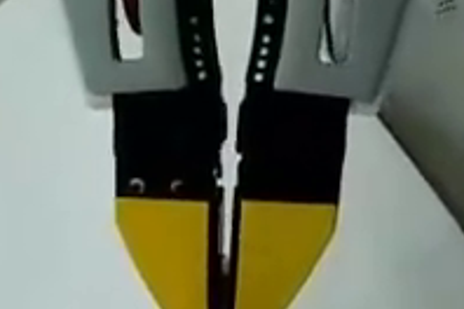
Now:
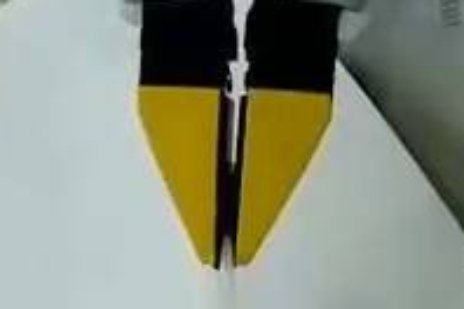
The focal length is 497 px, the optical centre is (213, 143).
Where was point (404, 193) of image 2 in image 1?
[408, 199]
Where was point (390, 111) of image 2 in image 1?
[389, 110]
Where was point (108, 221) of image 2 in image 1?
[98, 238]
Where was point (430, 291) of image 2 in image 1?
[439, 305]
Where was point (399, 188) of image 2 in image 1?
[402, 194]
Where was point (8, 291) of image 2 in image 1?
out of view
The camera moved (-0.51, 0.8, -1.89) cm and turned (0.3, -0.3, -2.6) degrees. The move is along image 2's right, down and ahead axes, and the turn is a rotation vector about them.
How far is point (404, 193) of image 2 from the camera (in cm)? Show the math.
Same point in image 1: (408, 199)
Lens distortion: too large to triangulate
Depth by eye ≈ 27.6 cm
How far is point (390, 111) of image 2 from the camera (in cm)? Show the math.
Same point in image 1: (389, 110)
Lens distortion: too large to triangulate
Depth by eye ≈ 33.7 cm
